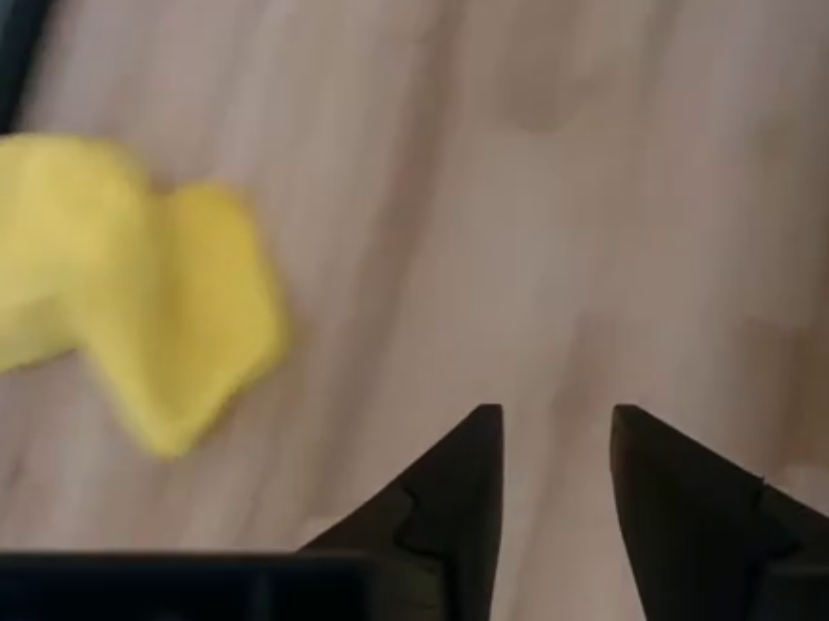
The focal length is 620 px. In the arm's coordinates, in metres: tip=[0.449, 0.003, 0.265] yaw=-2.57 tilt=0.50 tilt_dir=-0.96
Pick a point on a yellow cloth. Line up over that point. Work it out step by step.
Yellow cloth: at (80, 269)
Spot straight below the gripper: (533, 432)
Gap right in the picture ~ -0.244 m
Gap up in the picture ~ 0.087 m
Picture right, in the arm's axes = (cos(yaw), sin(yaw)) = (cos(-2.57), sin(-2.57)) = (-0.841, -0.541)
Picture up, in the arm's axes = (-sin(yaw), cos(yaw)) = (0.541, -0.841)
Move = gap right * picture right + gap up * picture up = -0.244 * (-0.841, -0.541) + 0.087 * (0.541, -0.841) = (0.252, 0.059) m
Target = tip + move = (0.449, 0.003) + (0.252, 0.059) = (0.701, 0.062) m
Length of the move = sqrt(0.252**2 + 0.059**2) = 0.259 m
Lined up before the move (within 0.02 m)? 0.259 >= 0.02, so no
